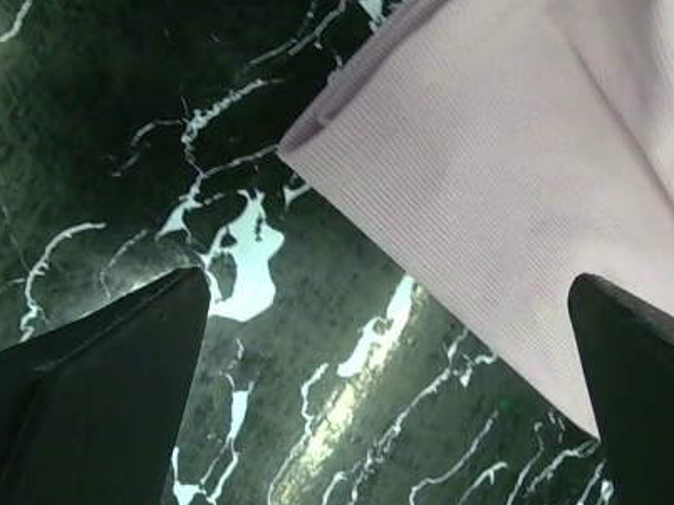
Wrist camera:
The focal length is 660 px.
How should I move, left or right, to get my gripper in line with the ribbed pink cloth located at (656,81)?
right
Tell me whether the jaws would still fall short of the ribbed pink cloth located at (656,81) once pushed 4.5 inches along their axis. Yes or no?
no
